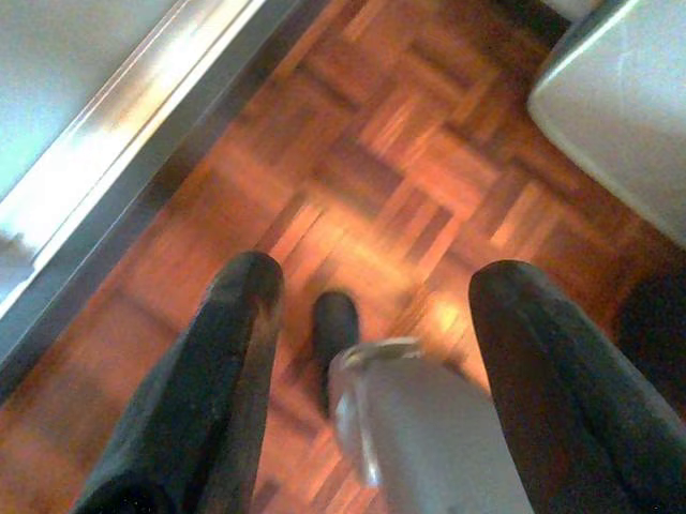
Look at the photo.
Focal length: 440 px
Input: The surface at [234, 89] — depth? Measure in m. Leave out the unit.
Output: 0.569
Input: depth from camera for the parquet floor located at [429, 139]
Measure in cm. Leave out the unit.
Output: 69.0
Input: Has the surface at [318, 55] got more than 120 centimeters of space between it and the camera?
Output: no
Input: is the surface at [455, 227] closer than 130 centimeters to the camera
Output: yes
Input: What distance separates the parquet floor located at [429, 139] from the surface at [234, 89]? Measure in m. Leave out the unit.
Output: 0.307
